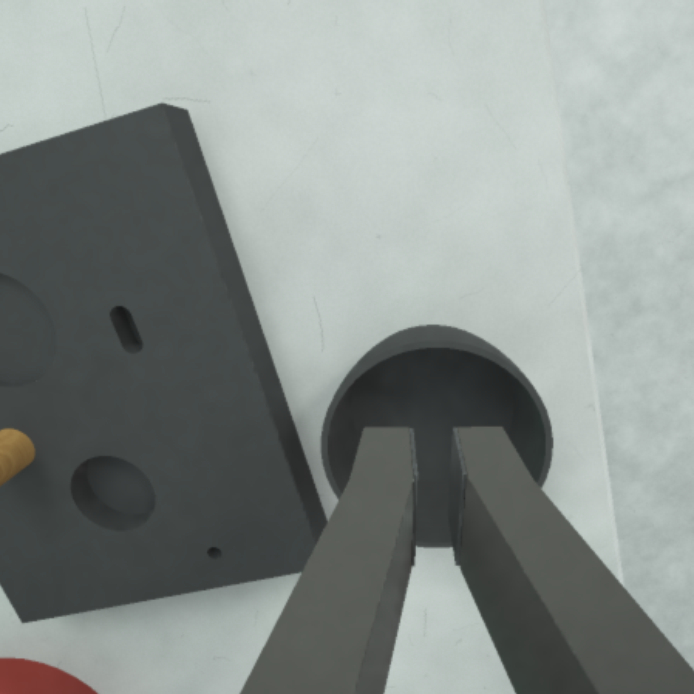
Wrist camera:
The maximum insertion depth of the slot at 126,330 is 0.009 metres.
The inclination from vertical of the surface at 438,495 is 10 degrees.
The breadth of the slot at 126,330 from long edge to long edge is 0.007 metres.
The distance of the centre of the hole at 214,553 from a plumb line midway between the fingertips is 0.103 metres.
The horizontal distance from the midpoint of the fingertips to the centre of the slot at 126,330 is 0.093 metres.
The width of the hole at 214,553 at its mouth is 0.005 metres.
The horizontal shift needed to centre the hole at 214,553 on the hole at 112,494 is 0.041 metres.
